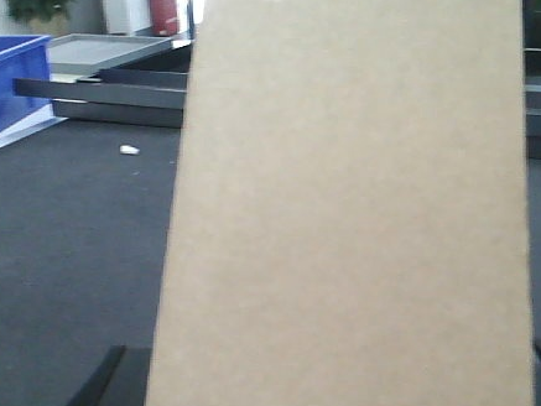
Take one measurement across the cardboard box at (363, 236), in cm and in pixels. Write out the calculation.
Physical span: about 4.9 cm
Opposite edges: (168, 236), (528, 236)
Apparent span = 528 - 168 = 360 px
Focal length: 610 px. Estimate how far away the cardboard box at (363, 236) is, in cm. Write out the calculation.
Depth = focal length * physical span / apparent span = 610 * 4.9 / 360 = 8.3 cm
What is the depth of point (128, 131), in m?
1.256
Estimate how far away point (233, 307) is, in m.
0.082
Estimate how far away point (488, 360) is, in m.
0.079
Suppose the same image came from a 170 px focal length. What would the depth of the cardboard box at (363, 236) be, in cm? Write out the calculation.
Depth = focal length * physical span / apparent span = 170 * 4.9 / 360 = 2.3 cm
